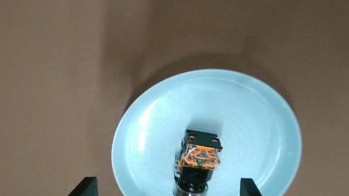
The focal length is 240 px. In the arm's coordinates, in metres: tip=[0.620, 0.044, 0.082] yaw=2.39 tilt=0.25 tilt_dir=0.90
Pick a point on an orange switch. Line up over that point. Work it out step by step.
Orange switch: at (199, 162)
Where the gripper would land: (171, 137)
Offset right in the image ≈ 0.024 m
Offset up in the image ≈ -0.014 m
Image right, in the arm's axes = (cos(yaw), sin(yaw)) = (cos(2.39), sin(2.39)) = (-0.731, 0.683)
Image up, in the arm's axes = (-sin(yaw), cos(yaw)) = (-0.683, -0.731)
Move = offset right × image right + offset up × image up = 0.024 × (-0.731, 0.683) + (-0.014) × (-0.683, -0.731) = (-0.008, 0.027) m
Goal = tip + move = (0.620, 0.044) + (-0.008, 0.027) = (0.612, 0.071) m
Distance to move = √((-0.008)² + 0.027²) = 0.028 m
Lined up to begin with (within 0.02 m)? 0.028 ≥ 0.02, so no
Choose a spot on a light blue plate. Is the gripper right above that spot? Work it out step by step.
Light blue plate: at (251, 113)
Where the gripper would land: (171, 137)
Offset right in the image ≈ 0.077 m
Offset up in the image ≈ 0.024 m
Image right, in the arm's axes = (cos(yaw), sin(yaw)) = (cos(2.39), sin(2.39)) = (-0.731, 0.683)
Image up, in the arm's axes = (-sin(yaw), cos(yaw)) = (-0.683, -0.731)
Move = offset right × image right + offset up × image up = 0.077 × (-0.731, 0.683) + 0.024 × (-0.683, -0.731) = (-0.073, 0.035) m
Goal = tip + move = (0.620, 0.044) + (-0.073, 0.035) = (0.547, 0.079) m
Distance to move = √((-0.073)² + 0.035²) = 0.081 m
Lined up (within 0.02 m)? 0.081 ≥ 0.02, so no
